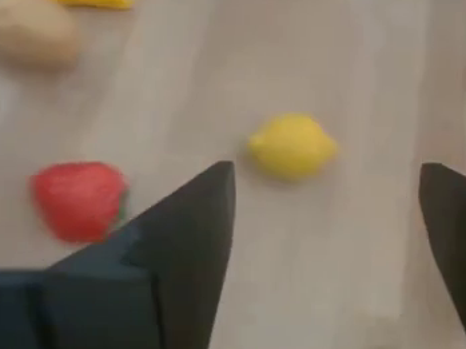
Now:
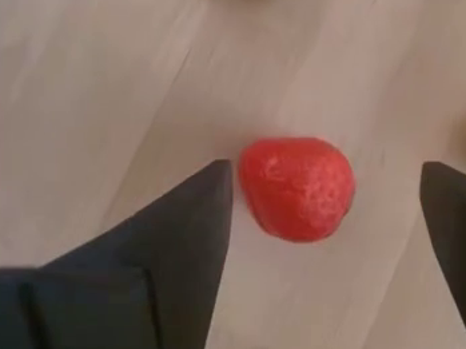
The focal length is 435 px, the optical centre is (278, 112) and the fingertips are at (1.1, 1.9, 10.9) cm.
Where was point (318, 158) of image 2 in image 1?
[88, 170]
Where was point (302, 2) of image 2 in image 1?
[90, 75]
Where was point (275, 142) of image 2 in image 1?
[61, 167]
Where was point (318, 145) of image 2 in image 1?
[93, 163]
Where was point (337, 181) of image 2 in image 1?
[104, 184]
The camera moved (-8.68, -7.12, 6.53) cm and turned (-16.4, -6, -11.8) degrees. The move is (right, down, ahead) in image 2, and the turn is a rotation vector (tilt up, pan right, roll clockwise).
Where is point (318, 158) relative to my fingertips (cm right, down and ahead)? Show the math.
Match in image 1: (88, 170)
Lens distortion: small
With the camera's turn undone = (88, 170) rotated by (16.4, 6, 11.8) degrees = (143, 11)
Parallax in x = 143 - 318 = -175 px
Pixels from centre = 143 - 278 = -135 px
Depth = (focal length * move right - pixels from centre * move ahead) / parallax = (435 * (-8.68) - (-135) * 6.53) / (-175) = (-3775.8 - (-881.55)) / (-175) = -2894.25 / (-175) = 16.5 cm
Right of the camera = (x - centre x) * depth / focal length = (318 - 278) * 16.5 / 435 = 1.5 cm
Down from the camera = (y - centre y) * depth / focal length = (158 - 112) * 16.5 / 435 = 1.7 cm
Offset = (right, down, depth) - fingertips = (1.5, 1.7, 16.5) - (1.1, 1.9, 10.9) = (0.4, -0.2, 5.6) cm
Would the fingertips close on that exact spot? no
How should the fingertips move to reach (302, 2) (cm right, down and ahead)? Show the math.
Match in image 1: (90, 75)
Lens distortion: small
With the camera's turn undone = (90, 75) rotated by (16.4, 6, 11.8) degrees = (154, -88)
Parallax in x = 154 - 302 = -148 px
Pixels from centre = 154 - 278 = -124 px
Depth = (focal length * move right - pixels from centre * move ahead) / parallax = (435 * (-8.68) - (-124) * 6.53) / (-148) = (-3775.8 - (-809.72)) / (-148) = -2966.08 / (-148) = 20.0 cm
Right of the camera = (x - centre x) * depth / focal length = (302 - 278) * 20.0 / 435 = 1.1 cm
Down from the camera = (y - centre y) * depth / focal length = (2 - 112) * 20.0 / 435 = -5.1 cm
Offset = (right, down, depth) - fingertips = (1.1, -5.1, 20.0) - (1.1, 1.9, 10.9) = (0.0, -7.0, 9.1) cm
Would the fingertips close on that exact spot? no
